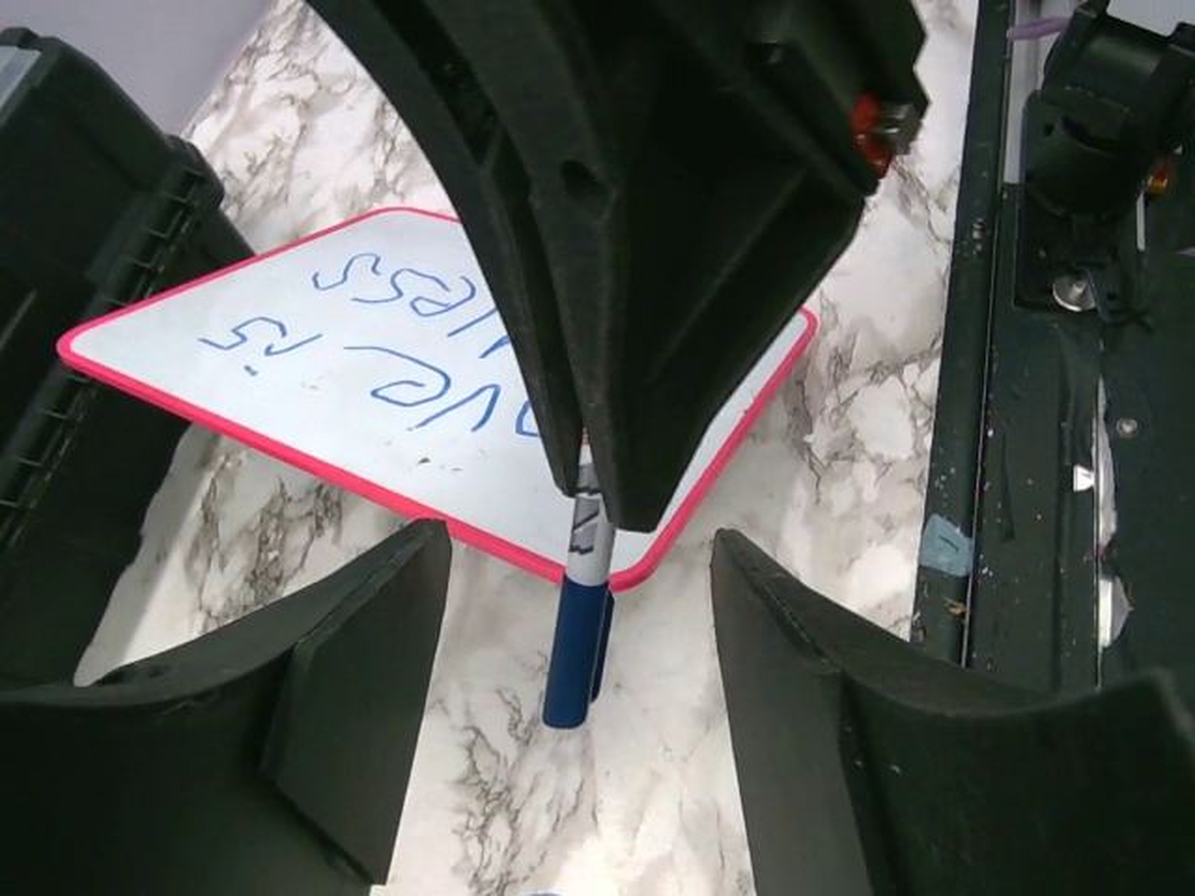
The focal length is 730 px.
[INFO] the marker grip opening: 0.4 inches
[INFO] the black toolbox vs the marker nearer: The marker
